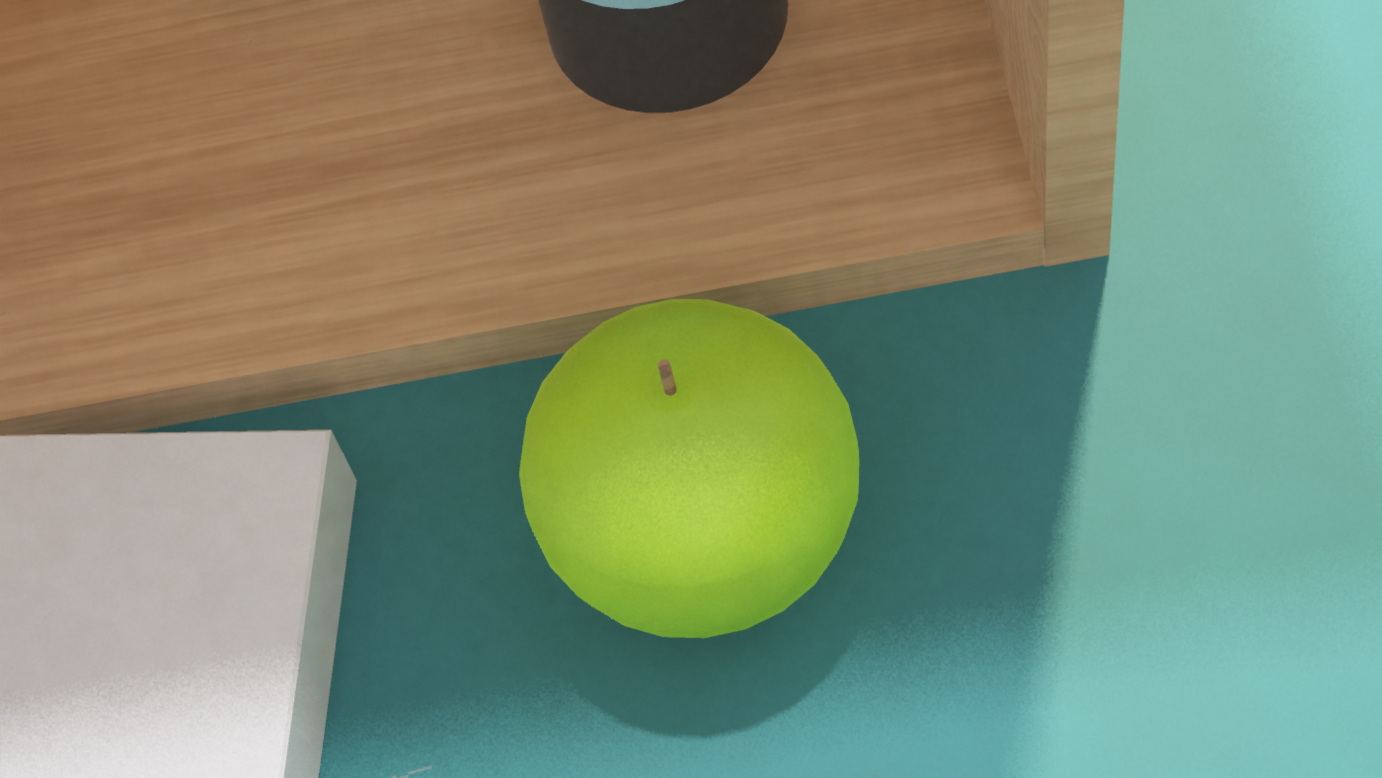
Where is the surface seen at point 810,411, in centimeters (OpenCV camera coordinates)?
(2.4, 0.5, 49.2)

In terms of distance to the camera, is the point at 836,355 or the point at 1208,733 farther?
the point at 836,355

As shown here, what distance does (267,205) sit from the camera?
1.915 feet

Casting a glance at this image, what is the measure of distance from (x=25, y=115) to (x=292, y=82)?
68 millimetres

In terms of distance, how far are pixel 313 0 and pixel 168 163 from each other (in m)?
0.06

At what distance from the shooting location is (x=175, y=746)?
504 millimetres

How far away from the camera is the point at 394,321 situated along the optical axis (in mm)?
563

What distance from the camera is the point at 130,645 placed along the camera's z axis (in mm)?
517

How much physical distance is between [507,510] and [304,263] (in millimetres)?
79

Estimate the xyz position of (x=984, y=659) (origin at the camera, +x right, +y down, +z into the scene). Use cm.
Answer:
(6.3, 5.8, 52.0)

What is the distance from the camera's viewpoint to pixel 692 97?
58.0 centimetres

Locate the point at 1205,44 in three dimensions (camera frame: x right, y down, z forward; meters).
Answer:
(0.126, -0.084, 0.594)

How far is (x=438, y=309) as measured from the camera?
563 mm

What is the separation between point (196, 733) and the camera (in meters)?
0.51

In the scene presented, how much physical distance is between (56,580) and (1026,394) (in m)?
0.22

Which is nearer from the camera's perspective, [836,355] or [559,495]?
[559,495]

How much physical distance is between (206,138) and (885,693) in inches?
8.63

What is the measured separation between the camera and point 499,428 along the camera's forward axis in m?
0.56

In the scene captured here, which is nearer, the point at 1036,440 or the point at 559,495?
the point at 559,495

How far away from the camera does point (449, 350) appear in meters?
0.56

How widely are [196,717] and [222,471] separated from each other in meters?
0.06
